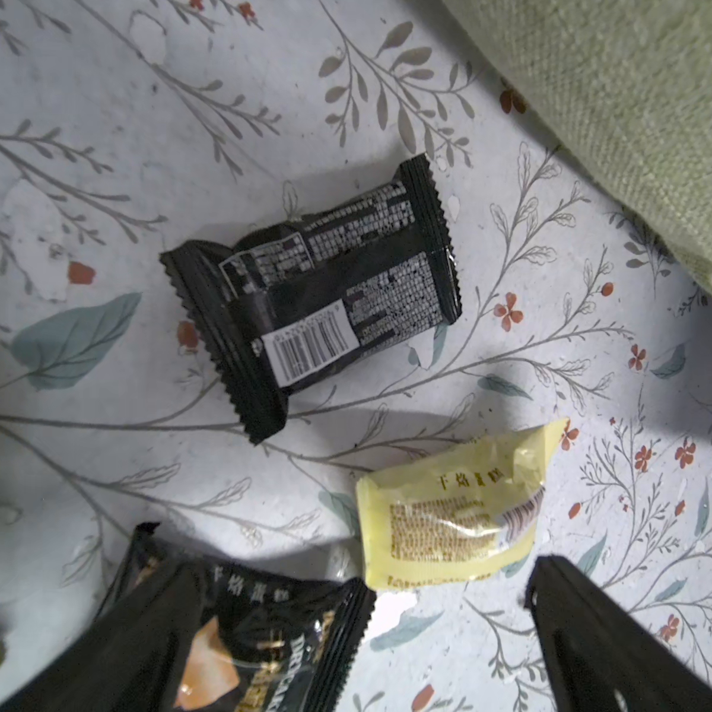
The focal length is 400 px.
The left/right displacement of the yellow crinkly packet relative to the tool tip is 2.5 cm right.
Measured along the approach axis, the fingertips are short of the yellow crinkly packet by 2.7 cm.
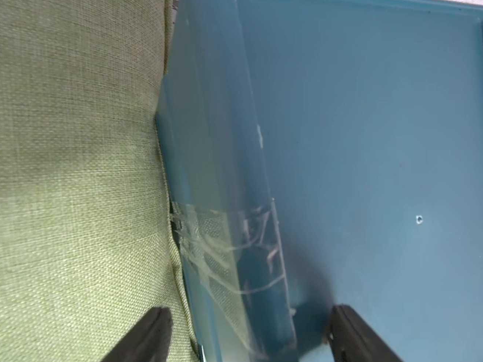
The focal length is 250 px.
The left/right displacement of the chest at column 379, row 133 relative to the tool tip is 5.3 cm right.
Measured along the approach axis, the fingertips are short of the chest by 4.0 cm.
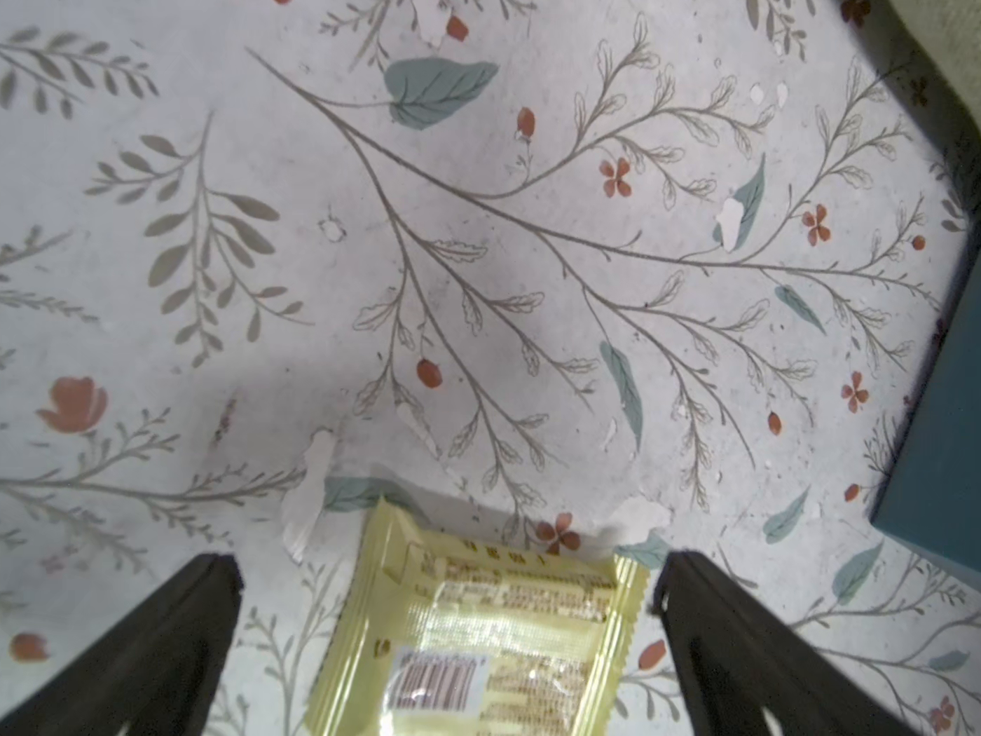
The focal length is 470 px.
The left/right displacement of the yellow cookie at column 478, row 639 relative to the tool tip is 0.4 cm right.
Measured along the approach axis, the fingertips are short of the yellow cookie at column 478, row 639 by 0.6 cm.
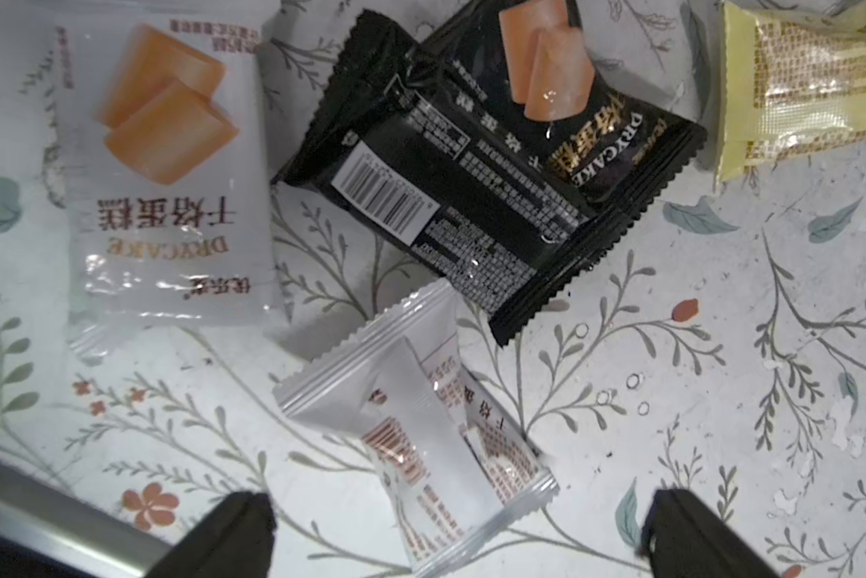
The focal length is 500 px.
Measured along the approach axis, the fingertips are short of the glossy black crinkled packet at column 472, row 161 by 6.8 cm.
